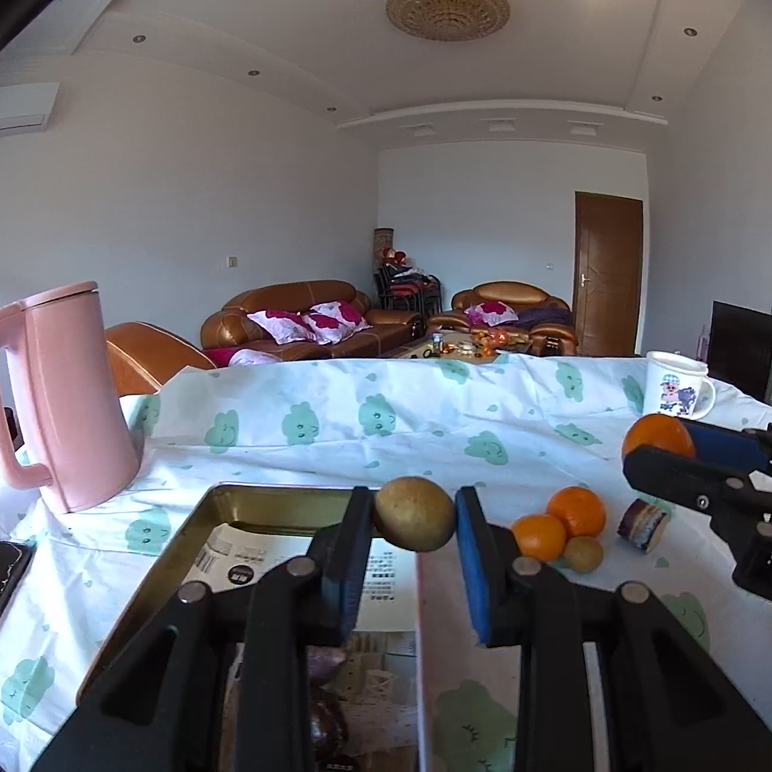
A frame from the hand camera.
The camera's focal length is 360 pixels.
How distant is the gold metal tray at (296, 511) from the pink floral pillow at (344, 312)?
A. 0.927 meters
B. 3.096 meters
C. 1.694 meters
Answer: B
